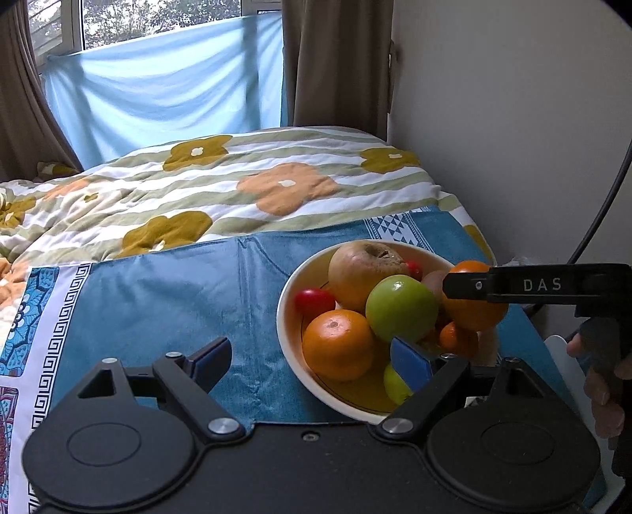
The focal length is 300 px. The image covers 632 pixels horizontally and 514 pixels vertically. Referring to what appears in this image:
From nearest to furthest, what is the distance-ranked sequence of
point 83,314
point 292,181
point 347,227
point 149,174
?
point 83,314
point 347,227
point 292,181
point 149,174

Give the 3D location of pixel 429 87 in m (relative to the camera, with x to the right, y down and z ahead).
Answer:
(0.474, -0.747, 0.937)

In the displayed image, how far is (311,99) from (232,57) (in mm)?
465

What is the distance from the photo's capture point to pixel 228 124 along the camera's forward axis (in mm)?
1359

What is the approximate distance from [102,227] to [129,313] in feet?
2.100

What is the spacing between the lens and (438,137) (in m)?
0.996

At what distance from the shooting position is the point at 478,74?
68.0 centimetres

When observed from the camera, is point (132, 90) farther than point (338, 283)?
Yes

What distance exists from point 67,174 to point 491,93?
75.02 inches

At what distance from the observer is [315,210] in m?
0.759

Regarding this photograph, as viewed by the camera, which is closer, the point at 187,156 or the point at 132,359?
the point at 132,359

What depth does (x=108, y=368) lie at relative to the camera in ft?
0.268

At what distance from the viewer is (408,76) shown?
3.393 ft

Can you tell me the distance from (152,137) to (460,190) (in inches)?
57.88

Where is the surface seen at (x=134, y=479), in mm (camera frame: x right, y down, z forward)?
(-33, 39, 38)

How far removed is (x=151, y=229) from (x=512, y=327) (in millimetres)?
790

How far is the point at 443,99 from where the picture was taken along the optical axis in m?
0.888

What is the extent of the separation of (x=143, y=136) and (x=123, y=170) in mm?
439

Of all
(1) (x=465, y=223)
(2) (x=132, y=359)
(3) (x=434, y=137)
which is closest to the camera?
(2) (x=132, y=359)

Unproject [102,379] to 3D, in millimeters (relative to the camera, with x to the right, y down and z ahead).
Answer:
(-72, 37, 79)

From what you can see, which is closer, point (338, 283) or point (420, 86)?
point (338, 283)

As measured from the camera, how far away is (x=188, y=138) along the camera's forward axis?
1330 millimetres

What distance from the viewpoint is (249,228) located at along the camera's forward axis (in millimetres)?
705
